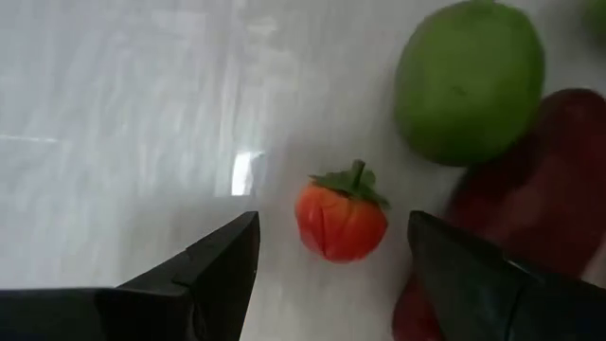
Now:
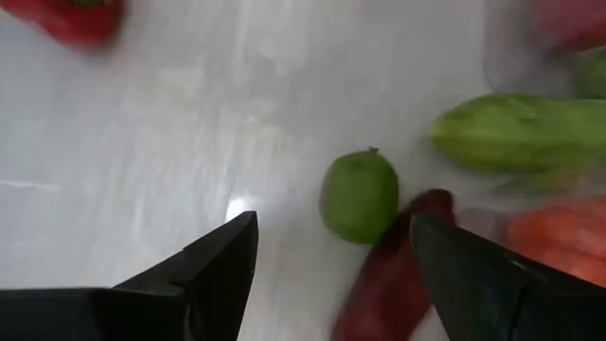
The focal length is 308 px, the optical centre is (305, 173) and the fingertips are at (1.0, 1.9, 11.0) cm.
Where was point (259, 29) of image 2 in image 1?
out of view
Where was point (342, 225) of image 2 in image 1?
[429, 130]
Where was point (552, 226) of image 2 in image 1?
out of view
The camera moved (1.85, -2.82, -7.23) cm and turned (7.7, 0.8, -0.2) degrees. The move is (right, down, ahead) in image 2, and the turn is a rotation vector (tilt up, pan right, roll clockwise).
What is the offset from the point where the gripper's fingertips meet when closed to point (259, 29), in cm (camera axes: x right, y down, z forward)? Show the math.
In image 1: out of view, so can't triangulate
Depth: about 21.5 cm
Right of the camera = (x - centre x) * depth / focal length = (259 - 305) * 21.5 / 308 = -3.2 cm
Down from the camera = (y - centre y) * depth / focal length = (29 - 173) * 21.5 / 308 = -10.1 cm
From the fingertips = (right, down, depth) - fingertips = (-3.2, -10.1, 21.5) - (1.0, 1.9, 11.0) = (-4.2, -12.0, 10.5) cm
Between the fingers? no
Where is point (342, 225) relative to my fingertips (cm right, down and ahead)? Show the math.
In image 1: (429, 130)
Lens distortion: small
Without the rotation = (429, 130) rotated by (-7.7, -0.8, 0.2) degrees = (423, 172)
Shift in x = 423 - 342 = 81 px
Pixels from centre = 423 - 305 = 118 px
Depth = (focal length * move right - pixels from centre * move ahead) / shift = (308 * 1.85 - 118 * (-7.23)) / 81 = (569.8 - (-853.14)) / 81 = 1422.94 / 81 = 17.6 cm
Right of the camera = (x - centre x) * depth / focal length = (342 - 305) * 17.6 / 308 = 2.1 cm
Down from the camera = (y - centre y) * depth / focal length = (225 - 173) * 17.6 / 308 = 3.0 cm
From the fingertips = (right, down, depth) - fingertips = (2.1, 3.0, 17.6) - (1.0, 1.9, 11.0) = (1.1, 1.1, 6.6) cm
Between the fingers? no
